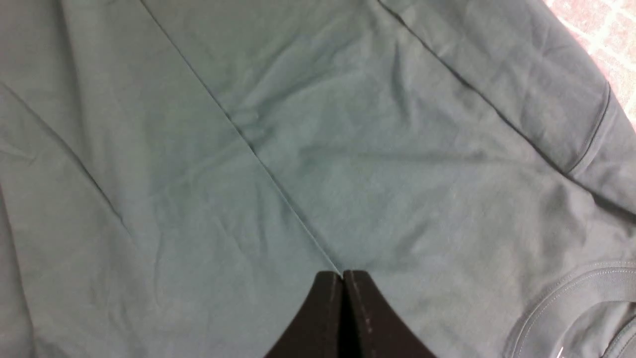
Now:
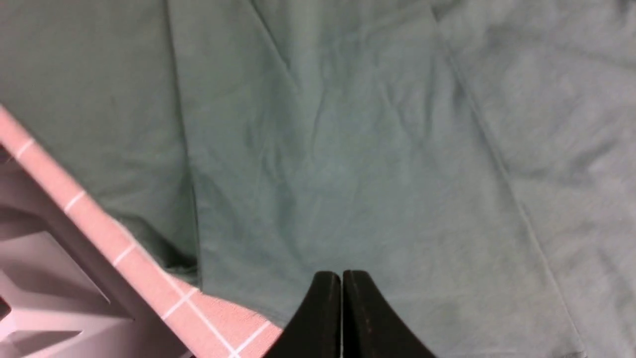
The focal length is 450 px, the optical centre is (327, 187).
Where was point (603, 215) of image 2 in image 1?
[436, 289]
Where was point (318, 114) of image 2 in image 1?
[158, 257]
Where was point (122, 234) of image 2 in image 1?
out of view
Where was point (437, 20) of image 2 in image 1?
[255, 152]
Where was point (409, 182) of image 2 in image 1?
[257, 301]
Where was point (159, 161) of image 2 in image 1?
[5, 338]
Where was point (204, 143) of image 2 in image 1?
[47, 311]
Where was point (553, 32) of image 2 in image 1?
[353, 143]
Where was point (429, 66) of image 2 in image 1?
[255, 192]
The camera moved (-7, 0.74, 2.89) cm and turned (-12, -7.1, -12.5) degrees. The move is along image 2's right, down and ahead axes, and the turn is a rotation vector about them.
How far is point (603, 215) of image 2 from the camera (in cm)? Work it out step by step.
Match in image 1: (436, 289)
Lens distortion: small
Corrected for the turn = (436, 289) rotated by (12, 7.1, 12.5) degrees = (478, 223)
Parallax in x = 478 - 603 = -125 px
Pixels from centre = 478 - 327 = 151 px
Depth = (focal length * move right - pixels from centre * move ahead) / parallax = (450 * (-7) - 151 * 2.89) / (-125) = (-3150 - 436.39) / (-125) = -3586.39 / (-125) = 28.7 cm
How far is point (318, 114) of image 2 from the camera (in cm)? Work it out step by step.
Match in image 1: (158, 257)
Lens distortion: small
Corrected for the turn = (158, 257) rotated by (12, 7.1, 12.5) degrees = (219, 131)
Parallax in x = 219 - 318 = -99 px
Pixels from centre = 219 - 327 = -108 px
Depth = (focal length * move right - pixels from centre * move ahead) / parallax = (450 * (-7) - (-108) * 2.89) / (-99) = (-3150 - (-312.12)) / (-99) = -2837.88 / (-99) = 28.7 cm
